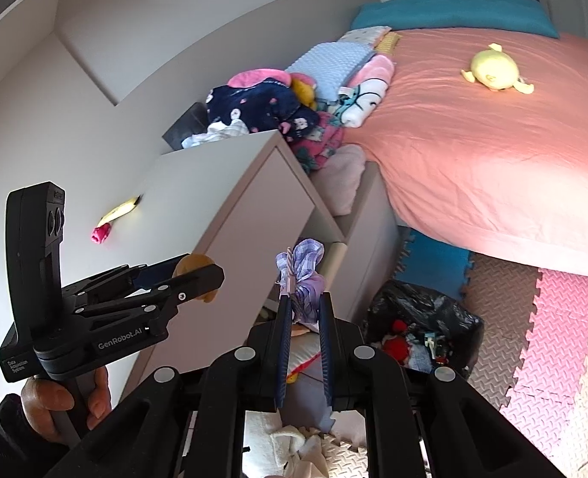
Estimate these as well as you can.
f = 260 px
Input: Looking at this photo, is the spot at pixel (338,286) farther from the camera than the spot at pixel (398,331)?
Output: No.
Input: For this image, is the spot at pixel (288,75) less than 1.4 m away from the camera?
Output: Yes.
Input: How far is the spot at pixel (491,245) from me, looking through this camera?
Output: 0.674 m.
Input: depth from camera for the spot at pixel (131,170)
Output: 0.636 m.
Input: Please tell me the depth of the spot at pixel (163,48) as seen from the camera.
Output: 0.591 m.
